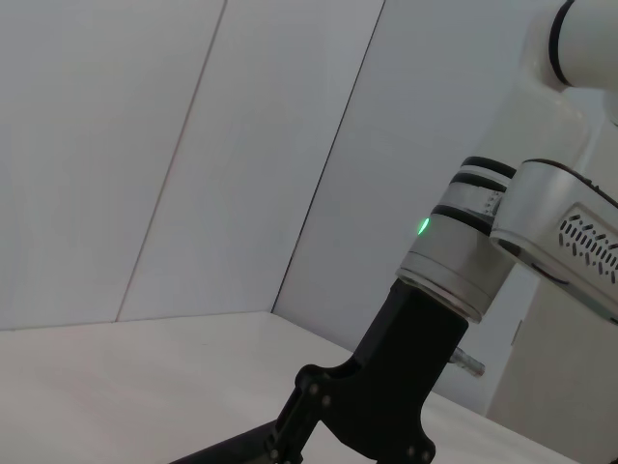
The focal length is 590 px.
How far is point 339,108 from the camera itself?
99.1 centimetres

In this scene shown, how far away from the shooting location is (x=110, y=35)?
553mm

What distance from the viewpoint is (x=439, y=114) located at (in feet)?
3.128

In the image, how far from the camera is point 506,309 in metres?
0.904

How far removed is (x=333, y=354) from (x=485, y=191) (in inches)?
22.92

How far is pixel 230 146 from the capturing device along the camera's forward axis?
2.513ft

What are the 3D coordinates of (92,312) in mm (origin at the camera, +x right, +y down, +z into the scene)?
(-236, 87, 663)

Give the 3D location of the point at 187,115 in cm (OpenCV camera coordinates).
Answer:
(-13.2, -13.8, 68.0)

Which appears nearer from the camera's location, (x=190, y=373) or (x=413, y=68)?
(x=190, y=373)

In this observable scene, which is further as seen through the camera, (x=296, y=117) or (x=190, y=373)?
(x=296, y=117)

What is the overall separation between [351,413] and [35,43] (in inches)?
15.45

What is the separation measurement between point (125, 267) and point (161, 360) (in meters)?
0.121

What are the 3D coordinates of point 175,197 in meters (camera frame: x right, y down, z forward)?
(-0.153, -0.045, 0.709)

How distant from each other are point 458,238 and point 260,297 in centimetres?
65.6

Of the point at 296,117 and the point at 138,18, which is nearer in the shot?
the point at 138,18

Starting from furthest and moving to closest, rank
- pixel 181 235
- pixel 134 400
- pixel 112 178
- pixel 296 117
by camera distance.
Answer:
1. pixel 296 117
2. pixel 181 235
3. pixel 112 178
4. pixel 134 400

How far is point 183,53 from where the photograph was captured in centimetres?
63.9

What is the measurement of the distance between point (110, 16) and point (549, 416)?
37.35 inches

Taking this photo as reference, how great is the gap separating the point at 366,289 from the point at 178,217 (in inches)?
14.83

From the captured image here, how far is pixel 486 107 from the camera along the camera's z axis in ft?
3.051

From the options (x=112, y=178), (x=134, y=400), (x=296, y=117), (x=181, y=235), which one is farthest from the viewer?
(x=296, y=117)

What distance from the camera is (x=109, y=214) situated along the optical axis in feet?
2.069

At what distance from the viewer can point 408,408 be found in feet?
1.165
